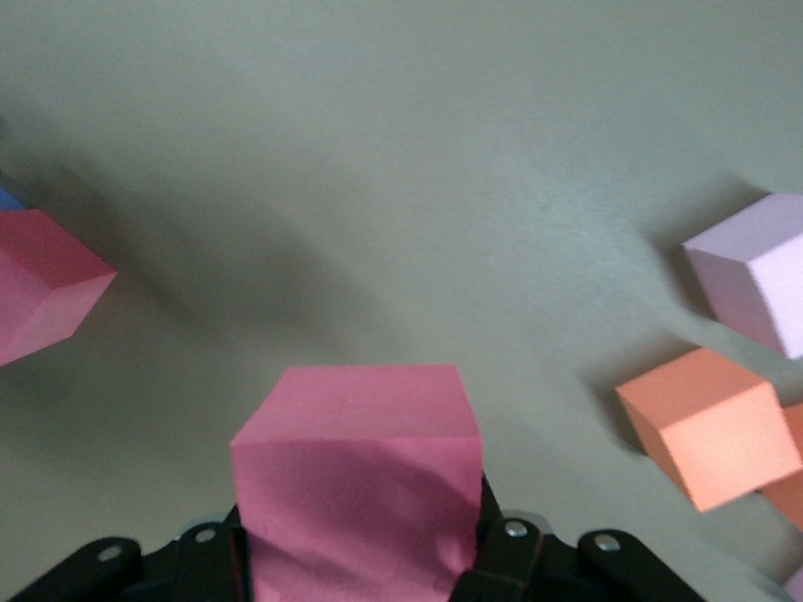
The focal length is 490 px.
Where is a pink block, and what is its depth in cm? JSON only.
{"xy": [358, 458], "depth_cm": 11.1}
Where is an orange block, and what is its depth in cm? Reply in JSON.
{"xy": [707, 417], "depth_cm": 25.7}
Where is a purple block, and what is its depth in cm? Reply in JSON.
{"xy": [745, 260], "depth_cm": 23.9}
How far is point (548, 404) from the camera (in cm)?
32.0
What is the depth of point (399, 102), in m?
0.278
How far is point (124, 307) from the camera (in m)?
0.311
